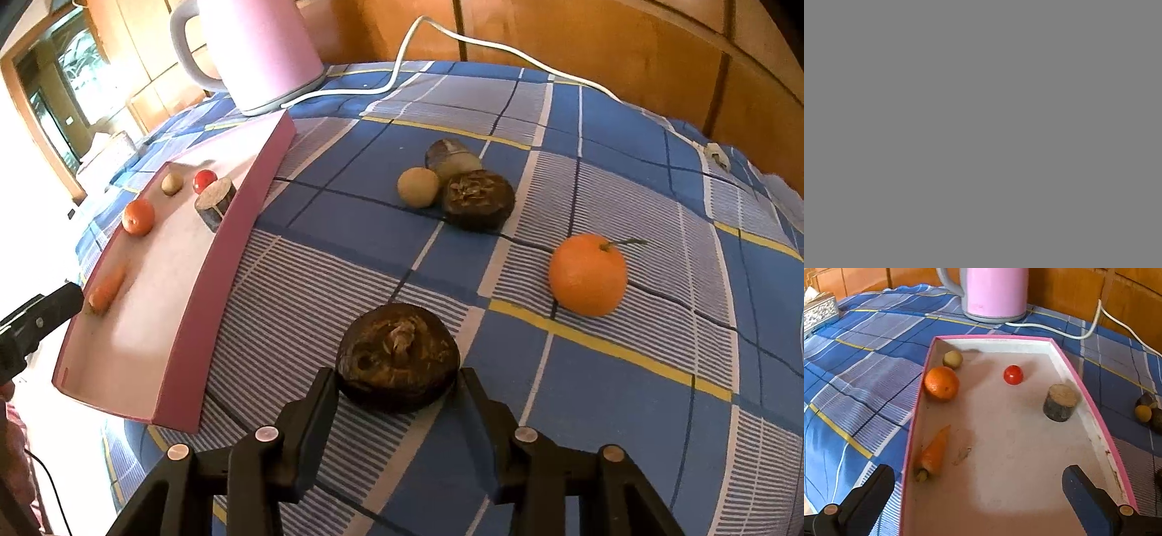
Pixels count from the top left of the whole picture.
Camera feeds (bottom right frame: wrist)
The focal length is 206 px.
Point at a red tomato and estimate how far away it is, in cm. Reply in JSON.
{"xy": [1013, 374], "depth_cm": 24.8}
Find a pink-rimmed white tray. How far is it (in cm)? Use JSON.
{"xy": [1090, 400], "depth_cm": 20.8}
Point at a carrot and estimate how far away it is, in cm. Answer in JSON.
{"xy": [934, 452], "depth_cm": 17.1}
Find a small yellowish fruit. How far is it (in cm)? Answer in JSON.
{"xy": [953, 359], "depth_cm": 26.9}
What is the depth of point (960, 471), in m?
0.178
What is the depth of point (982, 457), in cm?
18.9
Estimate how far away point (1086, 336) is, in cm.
35.9
